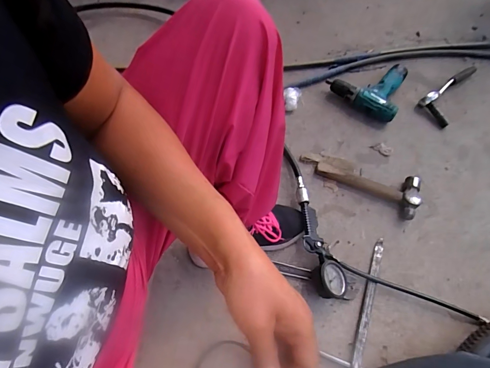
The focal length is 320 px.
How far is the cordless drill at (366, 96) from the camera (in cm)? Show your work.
Opposite edges: (330, 89), (407, 71)
True size ≈ 22.1 cm
Size in pixels = √((407 − 330)² + (89 − 71)²) = 79 px
Distance from the camera = focal length × true size ÷ size in pixels = 320 × 22.1 ÷ 79 = 89.5 cm
